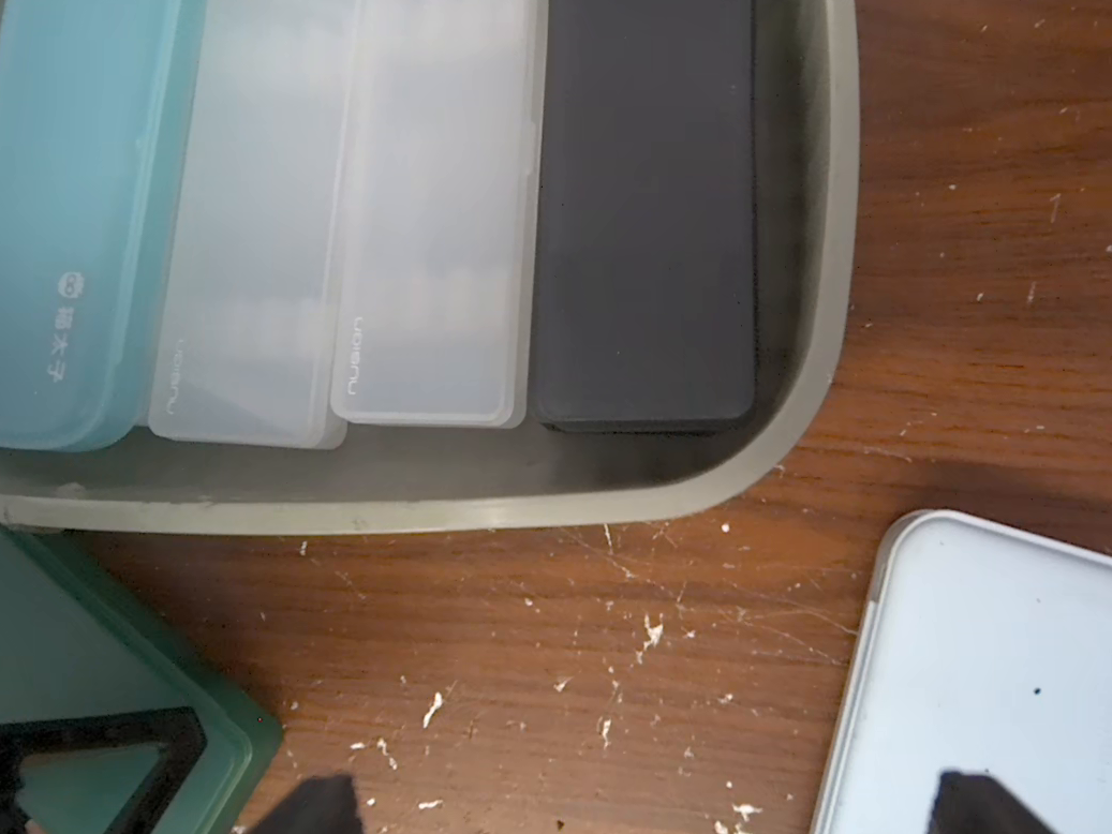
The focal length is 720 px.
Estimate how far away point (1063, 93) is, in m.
0.271
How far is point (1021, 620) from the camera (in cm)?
22.1
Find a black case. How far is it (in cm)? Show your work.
Pixel: (642, 288)
Opposite edges: (545, 114), (752, 114)
Size in the image = 752 - 545 = 207 px
True size: about 7.0 cm
Depth = focal length * true size / size in the image = 720 * 7.0 / 207 = 24.3 cm
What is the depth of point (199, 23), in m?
0.299
